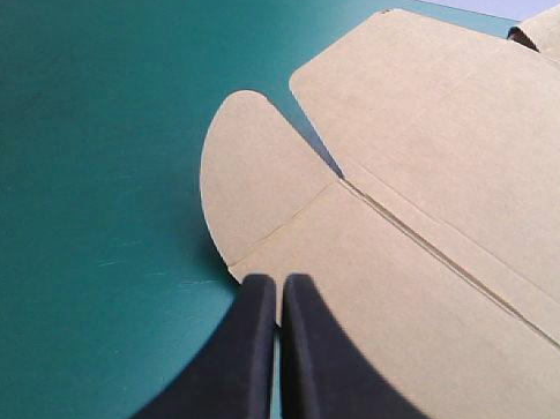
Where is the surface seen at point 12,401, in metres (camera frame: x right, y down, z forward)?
(-0.136, 0.097, 0.298)

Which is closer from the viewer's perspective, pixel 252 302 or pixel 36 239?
pixel 252 302

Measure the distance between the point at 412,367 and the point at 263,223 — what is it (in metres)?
0.12

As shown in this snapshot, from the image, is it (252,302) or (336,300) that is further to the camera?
(336,300)

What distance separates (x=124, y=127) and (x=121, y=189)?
7.7 centimetres

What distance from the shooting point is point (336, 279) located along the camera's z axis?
35.1 centimetres

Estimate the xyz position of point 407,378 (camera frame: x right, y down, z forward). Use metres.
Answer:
(0.067, 0.089, 0.315)

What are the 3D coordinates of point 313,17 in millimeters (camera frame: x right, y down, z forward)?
(39, -222, 646)

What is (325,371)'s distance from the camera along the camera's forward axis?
0.275 feet

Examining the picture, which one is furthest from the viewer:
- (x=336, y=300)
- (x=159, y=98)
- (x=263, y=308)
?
(x=159, y=98)

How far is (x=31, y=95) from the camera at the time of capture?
1.594 ft

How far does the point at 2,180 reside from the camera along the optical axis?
40.9cm

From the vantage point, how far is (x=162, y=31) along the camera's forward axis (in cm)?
58.9

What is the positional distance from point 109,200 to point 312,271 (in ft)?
0.51

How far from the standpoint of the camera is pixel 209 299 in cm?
35.4

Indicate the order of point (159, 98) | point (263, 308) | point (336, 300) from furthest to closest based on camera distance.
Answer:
point (159, 98) → point (336, 300) → point (263, 308)

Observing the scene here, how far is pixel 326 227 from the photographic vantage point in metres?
0.38

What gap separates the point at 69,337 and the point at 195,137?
19.8 centimetres

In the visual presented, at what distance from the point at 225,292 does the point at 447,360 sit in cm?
13.4

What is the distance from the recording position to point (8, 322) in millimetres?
330

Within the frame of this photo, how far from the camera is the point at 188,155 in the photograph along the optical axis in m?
0.45

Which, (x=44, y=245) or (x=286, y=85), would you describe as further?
(x=286, y=85)

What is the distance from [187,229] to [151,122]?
0.13 meters
